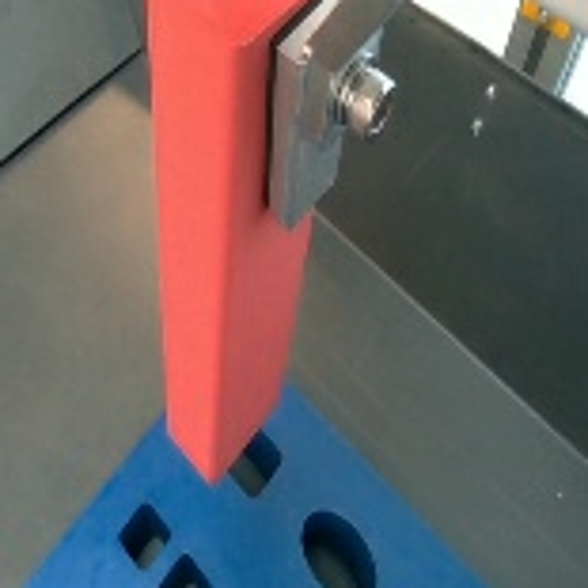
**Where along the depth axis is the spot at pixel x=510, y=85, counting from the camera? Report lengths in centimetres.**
37.0 cm

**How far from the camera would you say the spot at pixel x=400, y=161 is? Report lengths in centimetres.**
43.5 cm

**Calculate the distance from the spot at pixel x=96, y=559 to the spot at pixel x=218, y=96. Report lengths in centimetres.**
26.6 cm

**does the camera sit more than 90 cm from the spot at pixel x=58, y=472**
no

